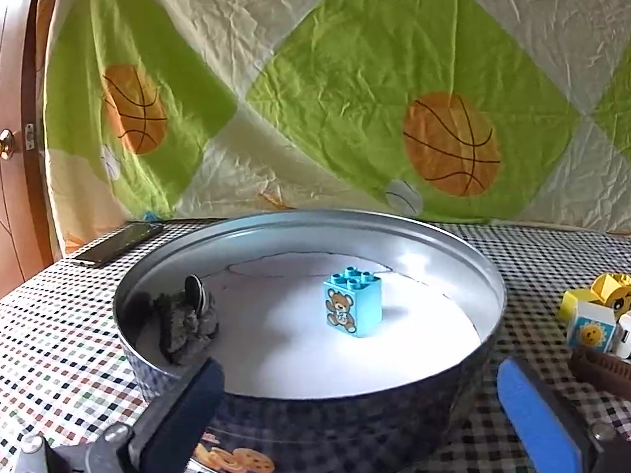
Input: A robot must reject the incorrect claim about distance to the camera. Which does it reject: the black phone is nearer or the blue bear block at column 351, row 304 is nearer?
Options: the blue bear block is nearer | the black phone is nearer
Output: the black phone is nearer
Input: Starting from the middle of the photo, should the arm slide right or left to avoid the black phone?
Options: left | right
Output: right
Input: If the gripper always grabs whichever remaining object is closest to the camera, would it grab the black phone earlier than the blue bear block at column 351, row 304?
Options: no | yes
Output: no
Input: If the black phone were turned to face toward the blue bear block at column 351, row 304, which way would it face in the image, right or left?
Options: right | left
Output: right
